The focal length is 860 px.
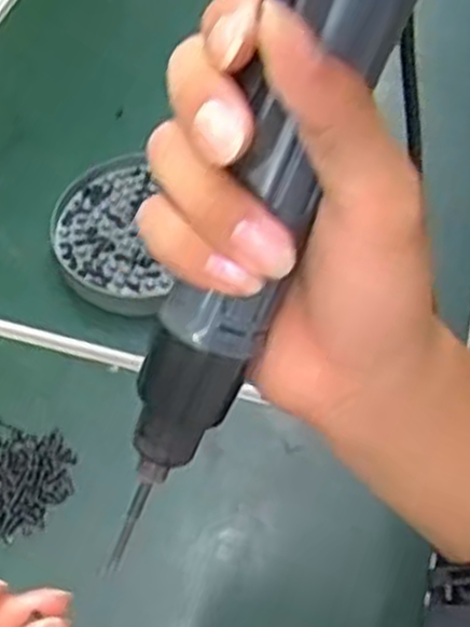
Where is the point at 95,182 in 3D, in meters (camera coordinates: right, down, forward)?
(-0.091, -0.085, 0.555)

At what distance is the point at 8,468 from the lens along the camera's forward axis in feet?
1.49

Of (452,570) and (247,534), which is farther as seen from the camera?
(247,534)

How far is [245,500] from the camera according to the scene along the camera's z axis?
44.2 centimetres

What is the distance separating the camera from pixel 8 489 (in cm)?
44.7

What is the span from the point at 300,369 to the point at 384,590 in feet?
0.68

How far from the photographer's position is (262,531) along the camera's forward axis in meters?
0.44

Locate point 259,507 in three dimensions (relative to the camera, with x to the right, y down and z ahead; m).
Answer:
(0.012, 0.096, 0.442)

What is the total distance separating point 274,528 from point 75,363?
0.478 feet

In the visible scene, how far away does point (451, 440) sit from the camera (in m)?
0.30

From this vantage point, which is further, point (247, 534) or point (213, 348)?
point (247, 534)

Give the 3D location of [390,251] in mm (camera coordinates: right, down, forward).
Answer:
(42, -17, 230)

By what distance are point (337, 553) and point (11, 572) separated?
160 mm

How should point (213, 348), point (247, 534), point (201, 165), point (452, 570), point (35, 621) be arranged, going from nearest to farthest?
point (201, 165), point (213, 348), point (35, 621), point (452, 570), point (247, 534)

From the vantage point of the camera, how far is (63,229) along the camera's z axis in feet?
1.75

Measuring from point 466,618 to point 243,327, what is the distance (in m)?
0.16

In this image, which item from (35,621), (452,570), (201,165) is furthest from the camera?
(452,570)

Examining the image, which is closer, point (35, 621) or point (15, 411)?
point (35, 621)

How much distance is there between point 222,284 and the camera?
23.6 centimetres

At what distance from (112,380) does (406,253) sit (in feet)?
0.93

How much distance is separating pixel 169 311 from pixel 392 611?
0.25 m

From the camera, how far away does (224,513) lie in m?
0.44

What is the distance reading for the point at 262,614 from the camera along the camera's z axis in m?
0.42
